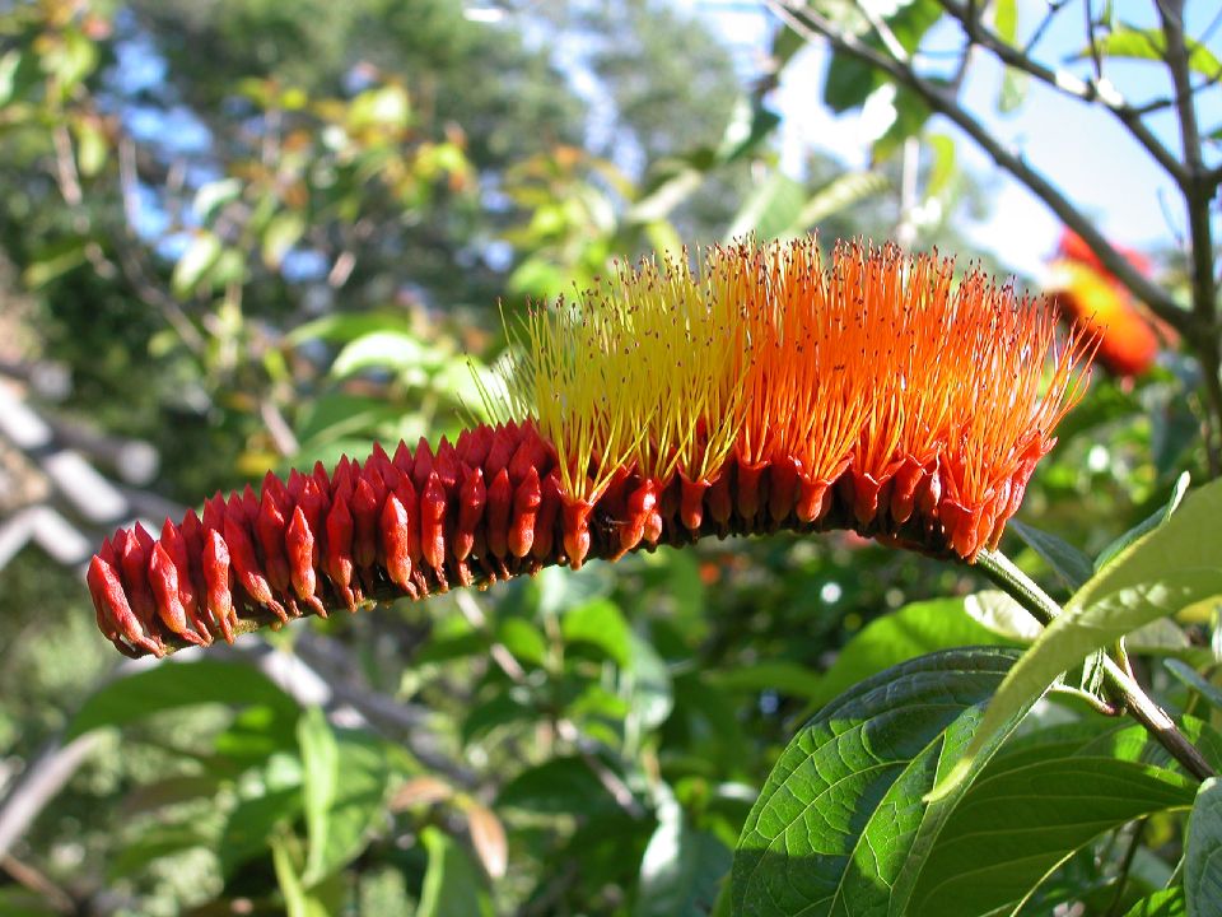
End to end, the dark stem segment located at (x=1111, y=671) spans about 4.3 cm.
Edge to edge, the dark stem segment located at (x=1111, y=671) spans 0.4 cm.
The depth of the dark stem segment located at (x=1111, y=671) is 22.7 cm.
